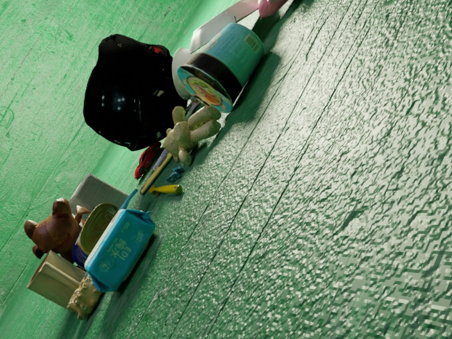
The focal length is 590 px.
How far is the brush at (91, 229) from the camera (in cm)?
105.2
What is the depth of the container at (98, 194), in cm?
138.7
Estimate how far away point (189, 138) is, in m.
0.963
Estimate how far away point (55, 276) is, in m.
1.096
